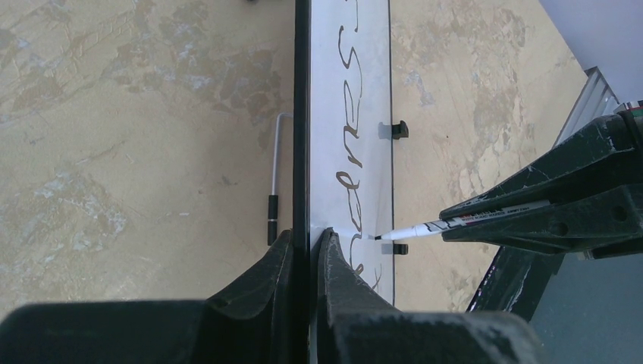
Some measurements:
Question: I want to know how far the point at (258, 56) is from the camera.
Answer: roughly 36.9 cm

Question: Taking 30 cm as the threshold, is the point at (330, 154) beyond it from the camera?
Answer: no

Question: Judging from the image, how far is the point at (182, 199) from the point at (330, 154)?
Answer: roughly 22.6 cm

